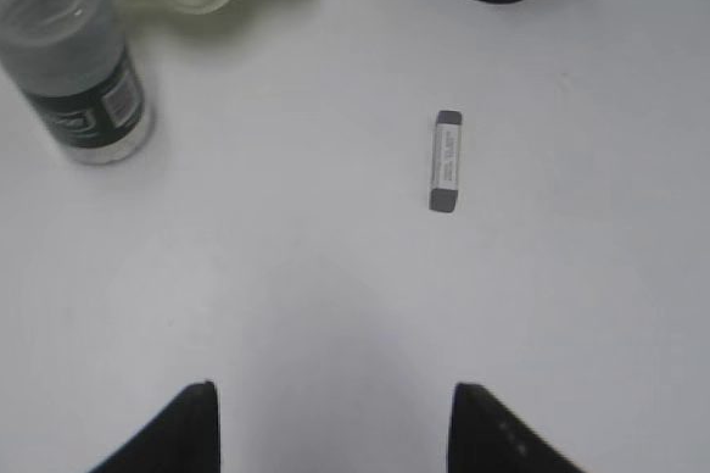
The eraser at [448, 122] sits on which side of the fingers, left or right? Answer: right
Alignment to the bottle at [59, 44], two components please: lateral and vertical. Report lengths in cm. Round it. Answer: left by 12 centimeters, then up by 7 centimeters
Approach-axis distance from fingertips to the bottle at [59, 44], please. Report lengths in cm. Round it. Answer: 18 centimeters
